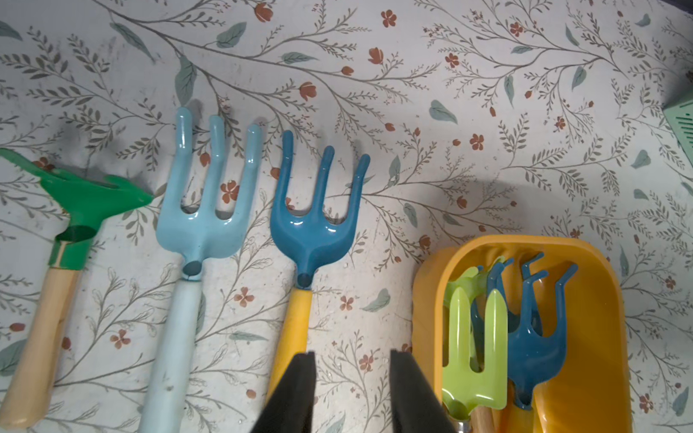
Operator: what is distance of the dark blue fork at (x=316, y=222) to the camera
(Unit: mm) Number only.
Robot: 238
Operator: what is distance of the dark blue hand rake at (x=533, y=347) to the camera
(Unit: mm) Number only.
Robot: 257
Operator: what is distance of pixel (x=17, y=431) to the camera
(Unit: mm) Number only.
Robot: 194
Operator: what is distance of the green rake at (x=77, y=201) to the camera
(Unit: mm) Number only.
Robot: 200
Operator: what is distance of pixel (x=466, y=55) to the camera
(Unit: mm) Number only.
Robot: 284
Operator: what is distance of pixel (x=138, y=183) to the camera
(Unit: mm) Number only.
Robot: 217
